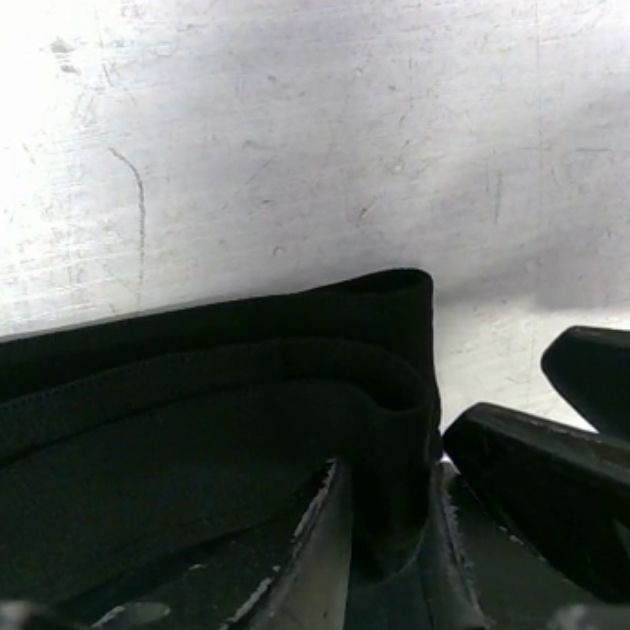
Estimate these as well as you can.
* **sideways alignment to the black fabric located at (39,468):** Left: 0.067 meters
